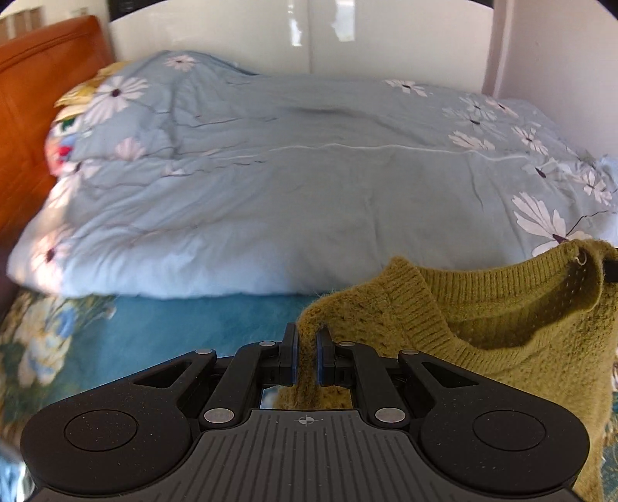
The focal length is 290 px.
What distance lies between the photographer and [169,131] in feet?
2.10

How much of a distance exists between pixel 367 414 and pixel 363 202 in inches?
16.00

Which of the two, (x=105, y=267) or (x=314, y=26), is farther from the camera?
(x=314, y=26)

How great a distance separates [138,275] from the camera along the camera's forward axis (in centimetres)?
37.6

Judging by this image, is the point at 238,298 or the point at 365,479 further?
the point at 238,298

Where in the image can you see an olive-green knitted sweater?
(502, 348)

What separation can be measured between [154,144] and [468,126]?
887 mm

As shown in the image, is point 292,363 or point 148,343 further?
point 148,343

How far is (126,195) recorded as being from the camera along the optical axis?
47.6 cm

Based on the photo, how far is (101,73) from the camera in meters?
0.66

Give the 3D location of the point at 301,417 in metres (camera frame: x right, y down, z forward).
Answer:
(-0.001, 0.035, 0.061)

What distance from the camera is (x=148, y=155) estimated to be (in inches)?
22.88

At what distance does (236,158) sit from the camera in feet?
1.80

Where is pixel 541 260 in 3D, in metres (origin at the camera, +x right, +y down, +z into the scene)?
(0.180, -0.005, 0.168)

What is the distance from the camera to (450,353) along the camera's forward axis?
158 mm

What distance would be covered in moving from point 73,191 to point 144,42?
3.790ft

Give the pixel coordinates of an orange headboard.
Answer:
(35, 97)

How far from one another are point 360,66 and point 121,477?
159.3 cm

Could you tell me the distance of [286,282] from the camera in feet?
1.25

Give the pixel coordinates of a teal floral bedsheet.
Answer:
[174, 332]
